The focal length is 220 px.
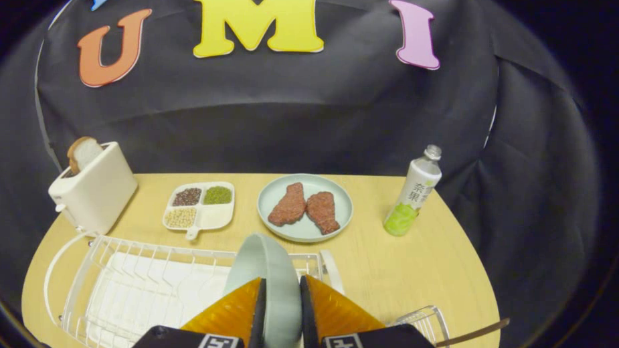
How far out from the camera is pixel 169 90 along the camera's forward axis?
455 mm

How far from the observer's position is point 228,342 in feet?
0.17

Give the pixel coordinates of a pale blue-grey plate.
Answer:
[263, 257]

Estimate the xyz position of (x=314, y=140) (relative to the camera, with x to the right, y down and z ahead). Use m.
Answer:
(0.017, -0.110, 0.618)

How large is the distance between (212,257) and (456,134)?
838 millimetres

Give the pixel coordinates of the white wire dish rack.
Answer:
(117,296)

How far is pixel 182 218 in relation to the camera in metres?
0.37

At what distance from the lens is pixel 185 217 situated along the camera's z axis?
371mm

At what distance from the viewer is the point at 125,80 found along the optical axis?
0.39 meters

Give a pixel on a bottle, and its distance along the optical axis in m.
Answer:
(413, 192), 0.336 m

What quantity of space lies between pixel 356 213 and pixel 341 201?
0.04 m

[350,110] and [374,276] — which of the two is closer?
[374,276]

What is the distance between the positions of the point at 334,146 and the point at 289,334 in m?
0.59

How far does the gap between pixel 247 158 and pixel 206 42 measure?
41.3 centimetres

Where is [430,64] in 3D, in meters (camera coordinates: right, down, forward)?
(0.383, -0.394, 0.495)

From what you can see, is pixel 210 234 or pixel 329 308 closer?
pixel 329 308

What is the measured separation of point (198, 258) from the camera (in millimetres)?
298

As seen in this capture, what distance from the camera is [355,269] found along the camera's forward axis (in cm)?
32.7

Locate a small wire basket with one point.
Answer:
(426, 320)

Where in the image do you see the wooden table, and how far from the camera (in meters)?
[438, 262], 0.344 meters

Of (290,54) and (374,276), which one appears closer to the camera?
(374,276)

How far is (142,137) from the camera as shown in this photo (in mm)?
510
